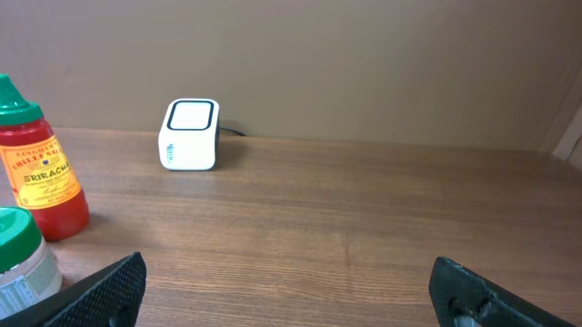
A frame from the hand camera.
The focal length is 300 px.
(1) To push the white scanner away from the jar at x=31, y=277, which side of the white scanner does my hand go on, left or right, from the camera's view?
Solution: Left
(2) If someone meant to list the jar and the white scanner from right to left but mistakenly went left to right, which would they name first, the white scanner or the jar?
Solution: The jar
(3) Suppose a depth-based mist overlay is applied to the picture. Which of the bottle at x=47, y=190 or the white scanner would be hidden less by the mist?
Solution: The bottle
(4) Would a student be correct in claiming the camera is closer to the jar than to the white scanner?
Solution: Yes
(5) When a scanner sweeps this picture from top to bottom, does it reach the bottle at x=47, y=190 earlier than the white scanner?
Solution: No
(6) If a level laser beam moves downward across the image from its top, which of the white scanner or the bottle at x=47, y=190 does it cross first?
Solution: The white scanner
